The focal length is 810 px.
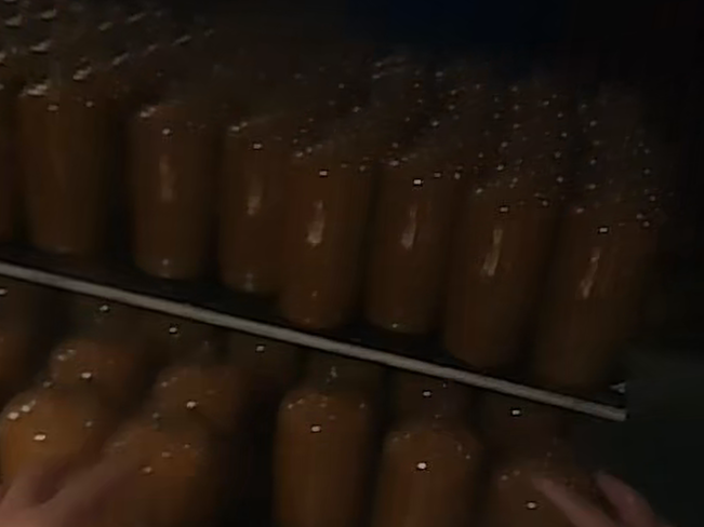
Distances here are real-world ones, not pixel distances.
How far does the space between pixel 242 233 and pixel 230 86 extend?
176mm

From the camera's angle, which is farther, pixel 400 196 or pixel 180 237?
pixel 180 237

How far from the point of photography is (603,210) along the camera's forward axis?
687 mm

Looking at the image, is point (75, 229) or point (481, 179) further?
point (75, 229)

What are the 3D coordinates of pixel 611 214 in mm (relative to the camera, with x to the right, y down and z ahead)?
(220, -40, 684)

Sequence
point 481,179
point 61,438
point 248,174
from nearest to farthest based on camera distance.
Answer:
point 61,438 < point 481,179 < point 248,174

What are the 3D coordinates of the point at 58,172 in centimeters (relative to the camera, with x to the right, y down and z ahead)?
(-29.5, -9.0, 84.8)

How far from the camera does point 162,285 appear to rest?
2.816 feet

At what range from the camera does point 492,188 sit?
0.717 m

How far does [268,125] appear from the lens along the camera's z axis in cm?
79.9

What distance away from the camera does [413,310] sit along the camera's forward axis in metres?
0.777

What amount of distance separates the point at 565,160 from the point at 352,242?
0.258 meters

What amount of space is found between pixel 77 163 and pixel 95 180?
24 mm

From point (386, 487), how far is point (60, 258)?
44.2 centimetres

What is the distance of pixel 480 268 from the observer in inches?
28.79

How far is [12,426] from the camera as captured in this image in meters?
0.627

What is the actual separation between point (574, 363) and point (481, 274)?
12.8 cm

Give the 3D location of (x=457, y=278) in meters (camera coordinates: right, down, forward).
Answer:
(0.099, 0.015, 0.746)

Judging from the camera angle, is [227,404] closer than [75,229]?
Yes

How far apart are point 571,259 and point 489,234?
7.5 centimetres

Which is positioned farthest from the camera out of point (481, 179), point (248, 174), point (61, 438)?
point (248, 174)

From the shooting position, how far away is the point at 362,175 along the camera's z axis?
29.06 inches

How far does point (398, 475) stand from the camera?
0.658m
